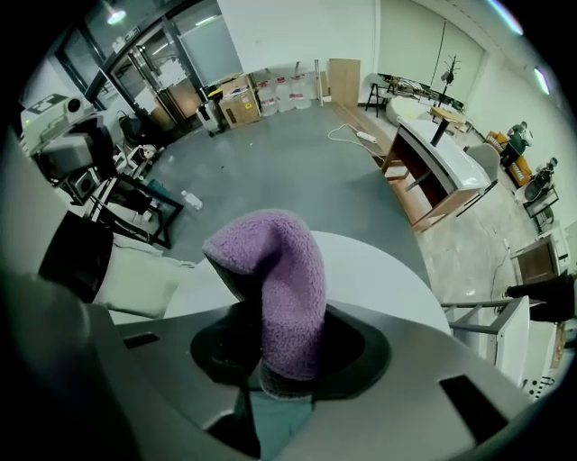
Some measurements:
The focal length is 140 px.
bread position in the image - Not in view
point-to-point distance the purple cloth near (279,279)–the spot at (195,198) - 141cm
